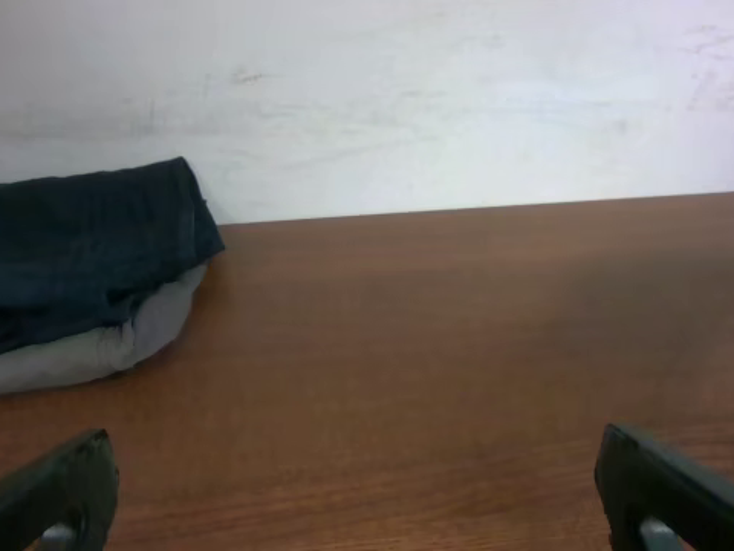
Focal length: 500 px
**Identify whether the navy cloth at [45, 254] is left or right of the gripper in the image.**
left

**how far forward must the claw go to be level with the navy cloth
Report lengths in centimeters. Roughly is fine. Just the number.**
32

